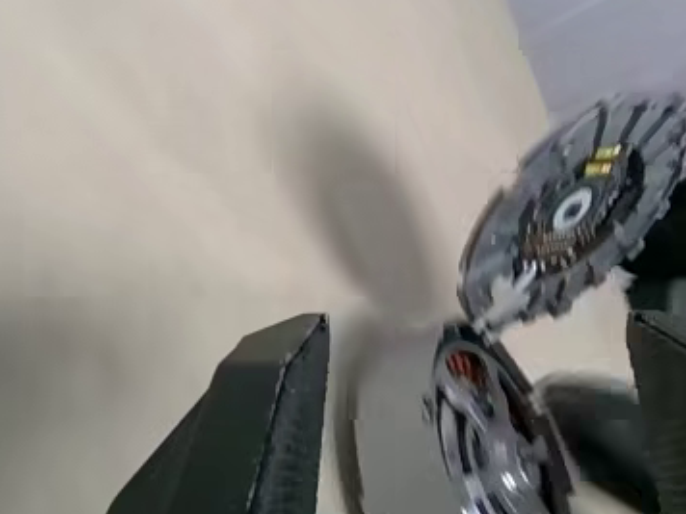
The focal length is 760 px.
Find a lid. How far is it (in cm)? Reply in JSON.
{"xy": [590, 189], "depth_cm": 23.0}
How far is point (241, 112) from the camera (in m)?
0.22
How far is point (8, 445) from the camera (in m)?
0.12
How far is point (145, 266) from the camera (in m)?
0.16
